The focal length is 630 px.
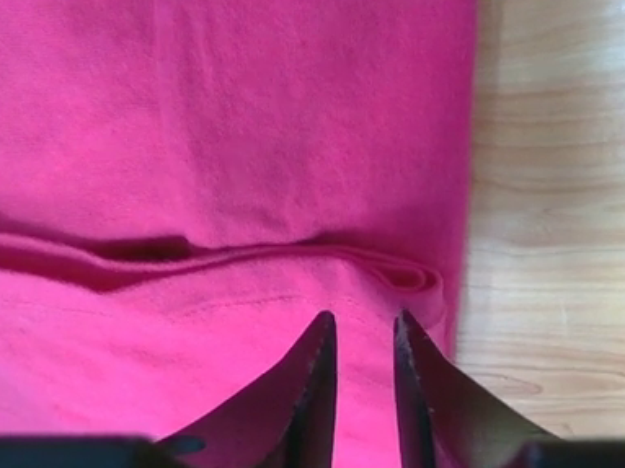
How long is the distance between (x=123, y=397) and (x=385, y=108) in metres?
0.166

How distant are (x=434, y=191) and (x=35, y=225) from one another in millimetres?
116

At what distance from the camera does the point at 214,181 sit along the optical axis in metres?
0.158

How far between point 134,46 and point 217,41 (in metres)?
0.021

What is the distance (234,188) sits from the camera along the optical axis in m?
0.157

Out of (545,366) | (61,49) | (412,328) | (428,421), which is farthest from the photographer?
(545,366)

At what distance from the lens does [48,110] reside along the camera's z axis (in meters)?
0.161

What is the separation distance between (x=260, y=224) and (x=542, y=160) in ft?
0.230

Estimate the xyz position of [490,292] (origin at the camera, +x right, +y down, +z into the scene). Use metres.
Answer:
(0.047, 0.015, 0.163)

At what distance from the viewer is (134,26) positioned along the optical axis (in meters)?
0.142

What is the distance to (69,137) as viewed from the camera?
0.165 m

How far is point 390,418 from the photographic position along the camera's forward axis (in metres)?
0.197

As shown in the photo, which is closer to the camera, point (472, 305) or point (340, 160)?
point (340, 160)

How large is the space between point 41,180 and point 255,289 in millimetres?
64

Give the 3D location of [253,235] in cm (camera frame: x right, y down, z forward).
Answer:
(-1.5, 0.0, 16.5)

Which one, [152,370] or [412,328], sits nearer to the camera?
[412,328]

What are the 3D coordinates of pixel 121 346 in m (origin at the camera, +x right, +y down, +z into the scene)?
(-0.064, 0.038, 0.218)

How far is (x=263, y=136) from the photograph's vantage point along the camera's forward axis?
0.148m

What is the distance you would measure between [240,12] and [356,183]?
0.045 m

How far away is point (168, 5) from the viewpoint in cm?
13.6

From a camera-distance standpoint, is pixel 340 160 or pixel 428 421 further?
pixel 340 160

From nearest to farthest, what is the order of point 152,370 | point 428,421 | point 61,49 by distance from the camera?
point 428,421 < point 61,49 < point 152,370

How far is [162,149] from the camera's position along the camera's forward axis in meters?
0.158
